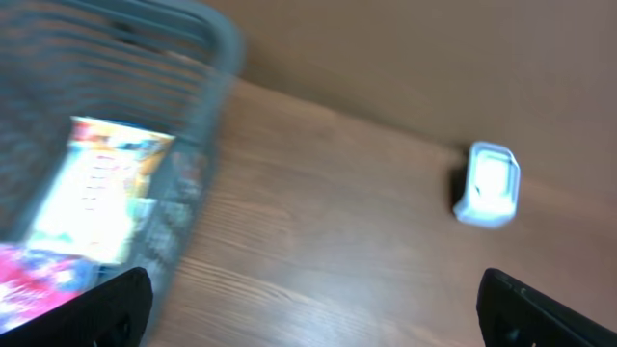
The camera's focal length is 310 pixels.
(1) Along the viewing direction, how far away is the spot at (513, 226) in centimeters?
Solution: 61.9 cm.
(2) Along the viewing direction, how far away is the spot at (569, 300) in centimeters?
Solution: 56.5 cm.
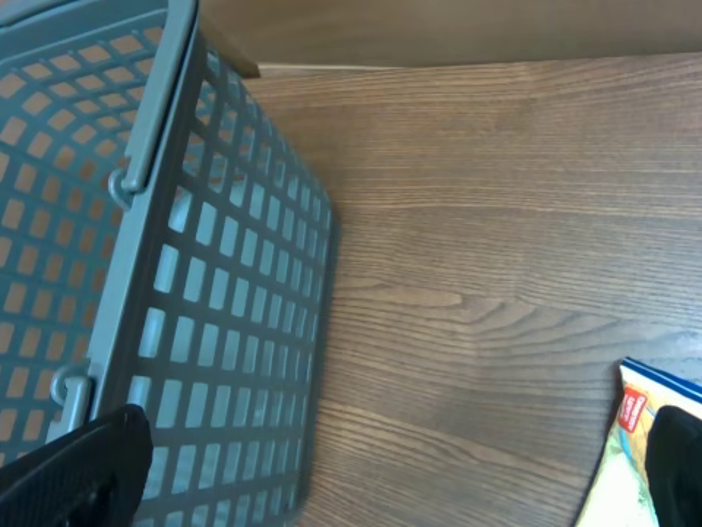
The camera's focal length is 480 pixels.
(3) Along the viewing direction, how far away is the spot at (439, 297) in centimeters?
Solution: 44.4 cm.
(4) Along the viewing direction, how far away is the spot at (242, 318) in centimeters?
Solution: 33.6 cm.
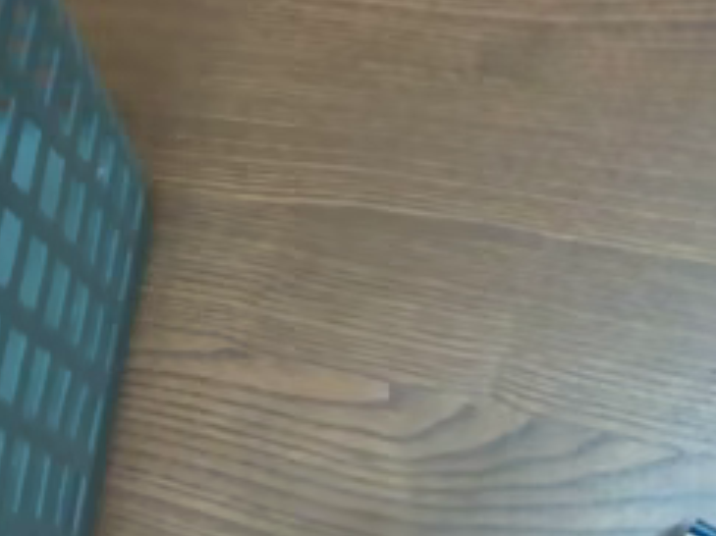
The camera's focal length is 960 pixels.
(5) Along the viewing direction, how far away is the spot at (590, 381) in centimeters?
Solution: 44.4 cm.
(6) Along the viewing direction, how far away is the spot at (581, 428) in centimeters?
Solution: 43.5 cm.
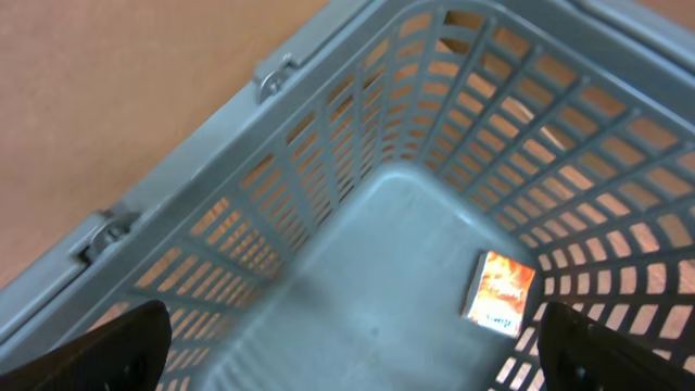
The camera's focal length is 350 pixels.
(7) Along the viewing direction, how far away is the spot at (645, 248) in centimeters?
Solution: 26.4 cm.
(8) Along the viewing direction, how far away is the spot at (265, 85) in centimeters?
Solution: 17.1 cm.
